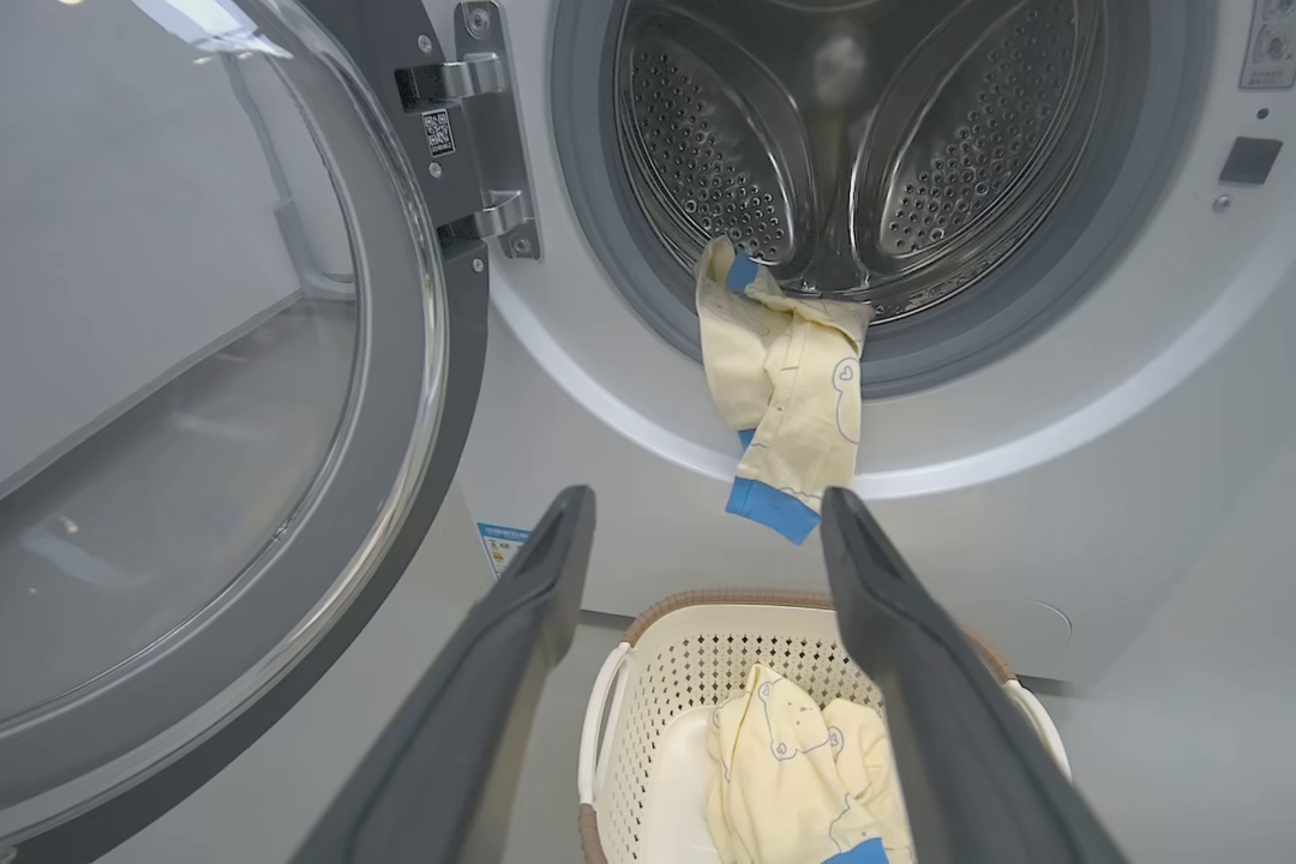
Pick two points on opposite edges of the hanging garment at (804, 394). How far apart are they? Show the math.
Actual size ~ 10.0 cm
Edges: (708, 384), (861, 400)
Size in the image = sqrt((861 - 708)**2 + (400 - 384)**2) = 154 px
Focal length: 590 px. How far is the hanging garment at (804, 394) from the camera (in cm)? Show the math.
Depth = focal length * actual size / size in the image = 590 * 10.0 / 154 = 38.3 cm
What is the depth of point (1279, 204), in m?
0.290
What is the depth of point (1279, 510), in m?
0.721
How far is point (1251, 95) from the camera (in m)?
0.266
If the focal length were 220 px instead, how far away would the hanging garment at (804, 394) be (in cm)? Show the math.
Depth = focal length * actual size / size in the image = 220 * 10.0 / 154 = 14.3 cm
